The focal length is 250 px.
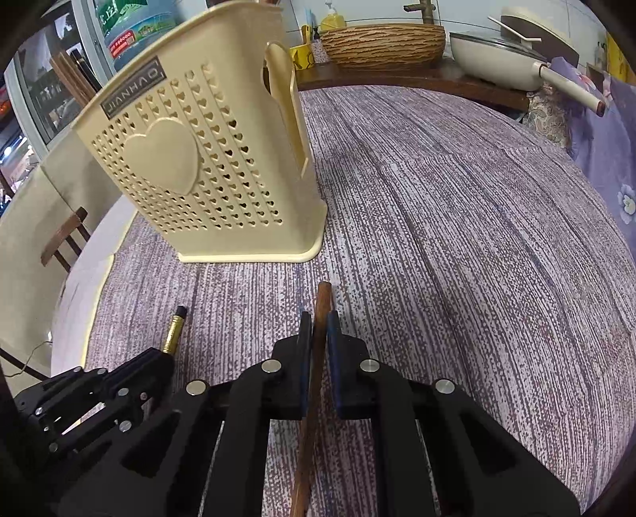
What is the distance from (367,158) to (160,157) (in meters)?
0.189

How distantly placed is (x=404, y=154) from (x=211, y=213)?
189 mm

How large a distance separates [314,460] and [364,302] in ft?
0.309

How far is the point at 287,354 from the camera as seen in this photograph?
0.086 meters

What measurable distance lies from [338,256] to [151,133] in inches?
5.36

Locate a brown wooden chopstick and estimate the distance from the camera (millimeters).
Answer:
(322, 302), 136 millimeters

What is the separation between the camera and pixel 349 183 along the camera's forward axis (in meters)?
0.208

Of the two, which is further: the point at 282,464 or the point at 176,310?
the point at 176,310

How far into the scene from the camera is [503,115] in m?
0.259

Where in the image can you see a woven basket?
(381, 42)

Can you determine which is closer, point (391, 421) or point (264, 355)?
point (391, 421)

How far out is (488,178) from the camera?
18.1 centimetres

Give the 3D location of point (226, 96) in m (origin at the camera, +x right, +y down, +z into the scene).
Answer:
(-0.037, -0.064, 0.077)

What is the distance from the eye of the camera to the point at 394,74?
0.464 metres

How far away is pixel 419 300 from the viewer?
0.433ft

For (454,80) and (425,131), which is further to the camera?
(454,80)

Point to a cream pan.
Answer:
(512,64)

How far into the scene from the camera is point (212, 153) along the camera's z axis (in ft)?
0.338

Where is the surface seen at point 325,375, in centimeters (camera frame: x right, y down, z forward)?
(0.4, 6.2, 11.8)

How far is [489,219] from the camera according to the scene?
15.3cm
